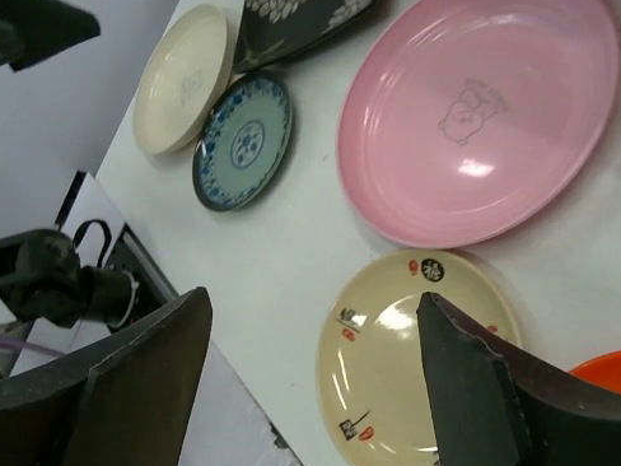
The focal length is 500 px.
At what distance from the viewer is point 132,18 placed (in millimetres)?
765

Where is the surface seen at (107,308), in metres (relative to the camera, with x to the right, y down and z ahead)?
(-0.223, 0.083, 0.555)

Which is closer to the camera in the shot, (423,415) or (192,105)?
(423,415)

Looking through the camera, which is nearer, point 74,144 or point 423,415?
point 423,415

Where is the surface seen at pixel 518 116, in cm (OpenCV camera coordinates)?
(13.5, -7.5, 31.7)

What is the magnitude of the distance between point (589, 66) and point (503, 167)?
7.7 centimetres

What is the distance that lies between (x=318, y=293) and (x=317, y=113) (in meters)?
0.168

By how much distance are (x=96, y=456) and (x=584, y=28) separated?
34.1cm

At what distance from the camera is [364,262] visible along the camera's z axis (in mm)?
377

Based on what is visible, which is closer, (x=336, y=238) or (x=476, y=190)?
(x=476, y=190)

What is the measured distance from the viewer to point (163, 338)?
0.108 meters

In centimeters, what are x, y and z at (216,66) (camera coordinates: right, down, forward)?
(-11.1, -19.8, 60.4)

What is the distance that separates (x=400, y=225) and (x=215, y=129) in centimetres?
29.2

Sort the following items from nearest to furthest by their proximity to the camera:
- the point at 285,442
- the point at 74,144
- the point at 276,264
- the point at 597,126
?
the point at 597,126, the point at 285,442, the point at 276,264, the point at 74,144

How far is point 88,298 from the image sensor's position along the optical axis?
53.7 centimetres

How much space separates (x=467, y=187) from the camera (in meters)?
0.330

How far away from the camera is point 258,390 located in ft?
1.373

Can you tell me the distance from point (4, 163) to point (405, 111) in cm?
64.6

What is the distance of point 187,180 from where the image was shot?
0.592 meters

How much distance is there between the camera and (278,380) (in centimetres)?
40.6

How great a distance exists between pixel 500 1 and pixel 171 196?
1.370 ft

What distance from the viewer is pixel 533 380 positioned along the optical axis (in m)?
0.080

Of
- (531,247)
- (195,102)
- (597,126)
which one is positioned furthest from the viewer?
(195,102)
